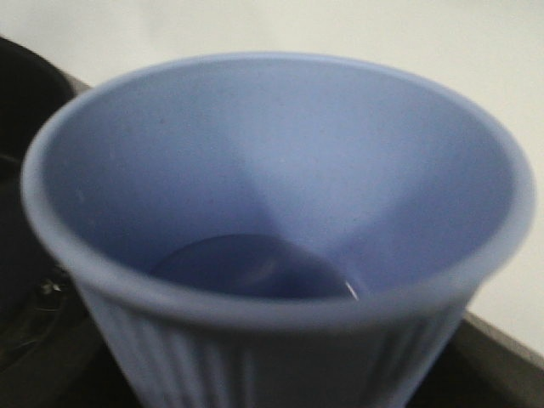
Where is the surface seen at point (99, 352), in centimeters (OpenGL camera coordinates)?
(-3.4, -3.0, -8.0)

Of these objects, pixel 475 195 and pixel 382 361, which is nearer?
pixel 382 361

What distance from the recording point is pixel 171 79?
10.8cm

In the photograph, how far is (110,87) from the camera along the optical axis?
0.098 m

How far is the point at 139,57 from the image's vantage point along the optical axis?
0.465 m

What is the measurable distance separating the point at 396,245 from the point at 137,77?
8.0cm

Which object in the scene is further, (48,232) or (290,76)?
(290,76)

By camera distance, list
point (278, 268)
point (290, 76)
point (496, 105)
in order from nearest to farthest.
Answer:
point (290, 76)
point (278, 268)
point (496, 105)

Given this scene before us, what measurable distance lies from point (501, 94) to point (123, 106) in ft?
1.015

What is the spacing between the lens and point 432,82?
0.340m

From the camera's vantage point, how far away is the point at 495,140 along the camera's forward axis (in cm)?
8.8

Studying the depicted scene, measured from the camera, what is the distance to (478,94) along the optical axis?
0.328 m

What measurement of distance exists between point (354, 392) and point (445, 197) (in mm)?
52

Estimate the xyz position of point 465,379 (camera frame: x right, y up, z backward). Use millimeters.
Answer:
(35, -34, -77)

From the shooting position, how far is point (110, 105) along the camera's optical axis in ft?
0.321

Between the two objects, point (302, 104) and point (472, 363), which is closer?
point (472, 363)

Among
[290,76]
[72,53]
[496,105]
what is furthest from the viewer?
[72,53]

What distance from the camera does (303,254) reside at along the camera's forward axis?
0.144 m

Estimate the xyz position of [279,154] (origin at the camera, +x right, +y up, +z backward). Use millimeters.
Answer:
(1, 13, -131)

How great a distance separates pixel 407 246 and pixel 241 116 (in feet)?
0.194

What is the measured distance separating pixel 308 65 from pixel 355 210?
0.046 m

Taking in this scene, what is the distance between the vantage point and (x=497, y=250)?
0.069 metres
